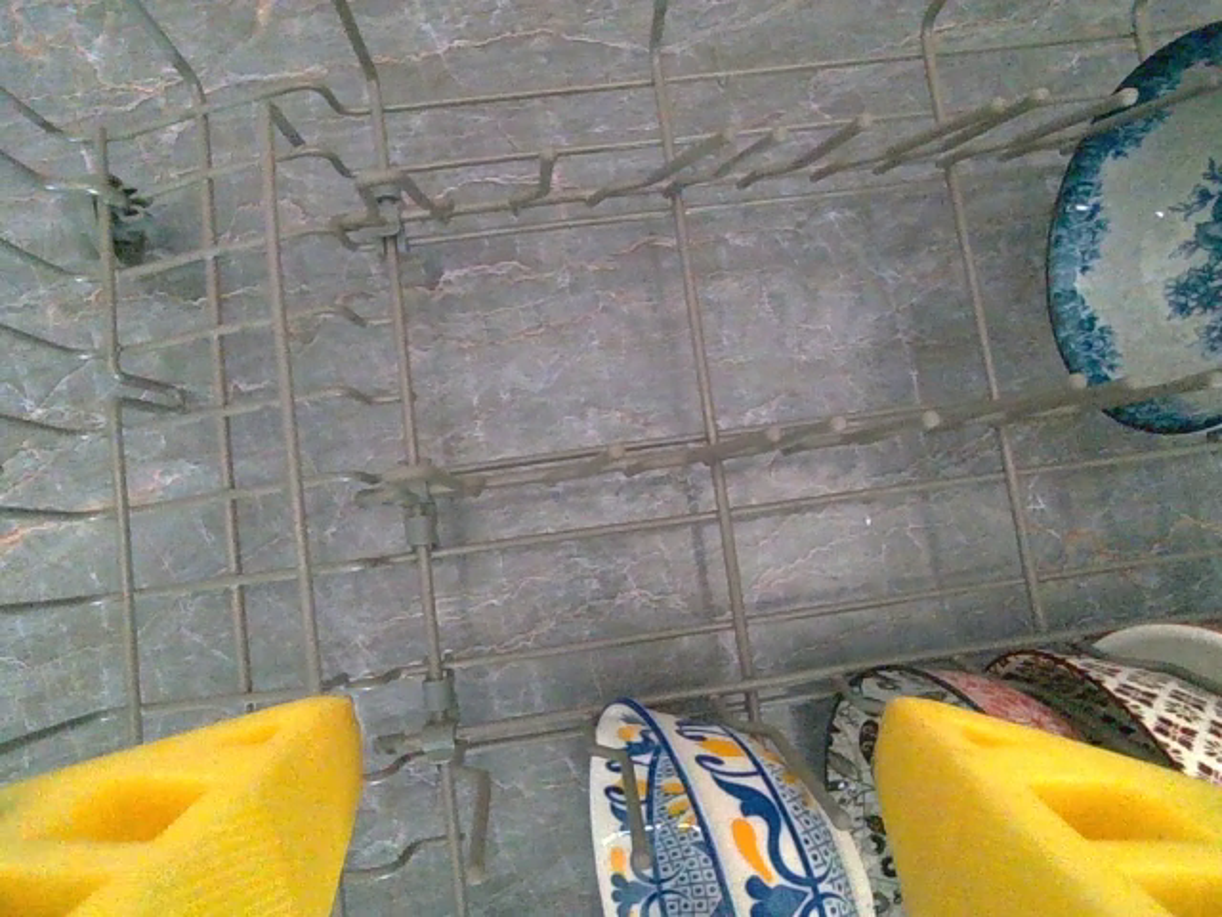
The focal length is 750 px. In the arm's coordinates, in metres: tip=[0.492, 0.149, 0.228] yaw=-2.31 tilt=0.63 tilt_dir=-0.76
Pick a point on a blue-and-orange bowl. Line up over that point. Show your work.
Blue-and-orange bowl: at (716, 822)
Where the gripper would land: (614, 630)
Offset right in the picture: about 0.024 m
Offset up in the picture: about -0.038 m
Picture right, in the arm's axes = (cos(yaw), sin(yaw)) = (cos(-2.31), sin(-2.31)) = (-0.674, -0.739)
Picture up, in the arm's axes = (-sin(yaw), cos(yaw)) = (0.739, -0.674)
Move = offset right * picture right + offset up * picture up = 0.024 * (-0.674, -0.739) + (-0.038) * (0.739, -0.674) = (-0.044, 0.008) m
Goal = tip + move = (0.492, 0.149) + (-0.044, 0.008) = (0.448, 0.157) m
Distance to move = sqrt((-0.044)^2 + 0.008^2) = 0.045 m
Lined up before moving (within 0.02 m)? 0.045 >= 0.02, so no
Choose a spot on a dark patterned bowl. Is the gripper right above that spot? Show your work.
Dark patterned bowl: at (1127, 684)
Where the gripper would land: (614, 630)
Offset right in the picture: about 0.135 m
Offset up in the picture: about -0.009 m
Picture right, in the arm's axes = (cos(yaw), sin(yaw)) = (cos(-2.31), sin(-2.31)) = (-0.674, -0.739)
Picture up, in the arm's axes = (-sin(yaw), cos(yaw)) = (0.739, -0.674)
Move = offset right * picture right + offset up * picture up = 0.135 * (-0.674, -0.739) + (-0.009) * (0.739, -0.674) = (-0.098, -0.094) m
Goal = tip + move = (0.492, 0.149) + (-0.098, -0.094) = (0.394, 0.055) m
Distance to move = sqrt((-0.098)^2 + (-0.094)^2) = 0.136 m
Lined up (within 0.02 m)? 0.136 >= 0.02, so no
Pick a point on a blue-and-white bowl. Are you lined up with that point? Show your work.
Blue-and-white bowl: at (1146, 249)
Where the gripper would land: (614, 630)
Offset right in the picture: about 0.192 m
Offset up in the picture: about 0.136 m
Picture right, in the arm's axes = (cos(yaw), sin(yaw)) = (cos(-2.31), sin(-2.31)) = (-0.674, -0.739)
Picture up, in the arm's axes = (-sin(yaw), cos(yaw)) = (0.739, -0.674)
Move = offset right * picture right + offset up * picture up = 0.192 * (-0.674, -0.739) + 0.136 * (0.739, -0.674) = (-0.029, -0.234) m
Goal = tip + move = (0.492, 0.149) + (-0.029, -0.234) = (0.463, -0.085) m
Distance to move = sqrt((-0.029)^2 + (-0.234)^2) = 0.236 m
Lined up (within 0.02 m)? 0.236 >= 0.02, so no
